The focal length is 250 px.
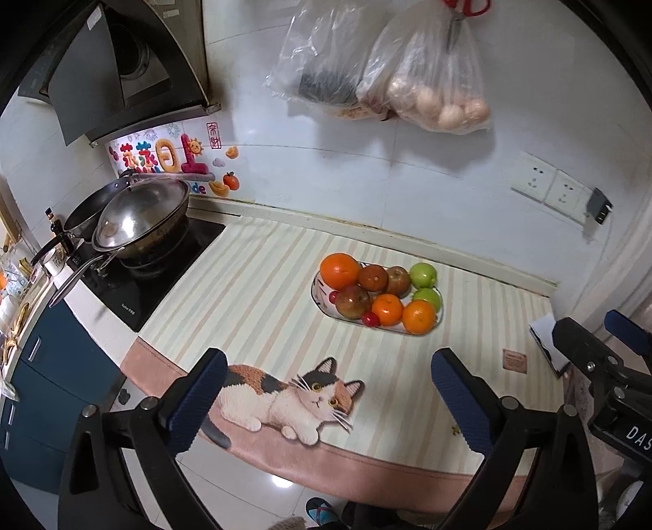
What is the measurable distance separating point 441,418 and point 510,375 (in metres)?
0.186

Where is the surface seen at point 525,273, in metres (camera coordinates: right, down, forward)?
(0.516, -0.007, 0.497)

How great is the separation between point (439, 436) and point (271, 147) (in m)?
0.678

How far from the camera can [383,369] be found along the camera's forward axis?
0.407 meters

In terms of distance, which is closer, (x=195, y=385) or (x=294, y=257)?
(x=195, y=385)

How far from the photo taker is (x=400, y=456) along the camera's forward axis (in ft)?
0.995

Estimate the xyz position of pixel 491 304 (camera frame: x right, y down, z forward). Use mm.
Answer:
(384, 66, 491)

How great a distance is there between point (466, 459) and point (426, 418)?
0.370 feet

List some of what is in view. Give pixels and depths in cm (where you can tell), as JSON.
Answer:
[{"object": "oval plate", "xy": [319, 294], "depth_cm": 49.3}, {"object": "notebook", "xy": [547, 342]}, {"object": "lidded wok", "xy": [142, 217], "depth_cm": 44.8}]

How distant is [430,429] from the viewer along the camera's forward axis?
1.081 feet

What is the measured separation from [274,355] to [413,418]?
26.4cm

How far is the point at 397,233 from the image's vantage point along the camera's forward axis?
582 mm

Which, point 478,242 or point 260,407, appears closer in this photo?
point 260,407

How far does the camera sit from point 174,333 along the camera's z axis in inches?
17.45

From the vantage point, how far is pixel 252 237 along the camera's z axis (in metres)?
0.638

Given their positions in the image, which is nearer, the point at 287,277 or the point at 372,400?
the point at 372,400

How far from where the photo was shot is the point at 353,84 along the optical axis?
0.289m

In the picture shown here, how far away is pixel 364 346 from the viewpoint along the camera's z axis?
439 millimetres
